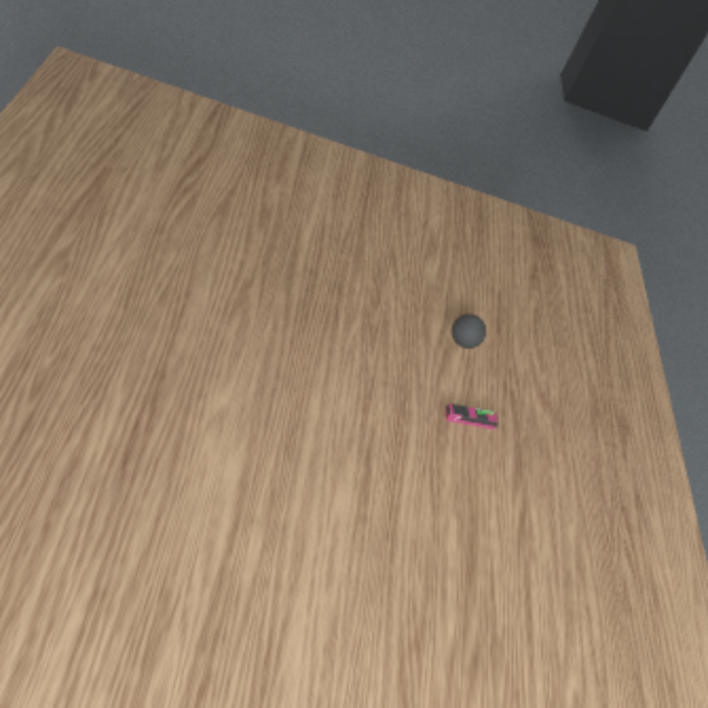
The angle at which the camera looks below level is 42°.
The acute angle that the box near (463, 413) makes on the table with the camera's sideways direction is 2°.
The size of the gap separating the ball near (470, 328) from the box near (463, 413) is 9.7 cm.
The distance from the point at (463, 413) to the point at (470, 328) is 12.0 cm.
